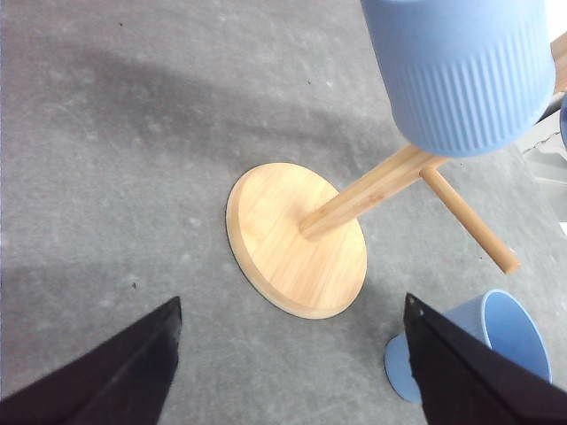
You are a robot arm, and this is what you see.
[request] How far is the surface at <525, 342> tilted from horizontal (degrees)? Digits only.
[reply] 74
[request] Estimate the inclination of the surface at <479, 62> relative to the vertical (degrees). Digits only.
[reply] 10
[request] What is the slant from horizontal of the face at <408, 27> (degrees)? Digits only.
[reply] 70
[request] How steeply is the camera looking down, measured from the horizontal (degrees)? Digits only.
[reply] 45
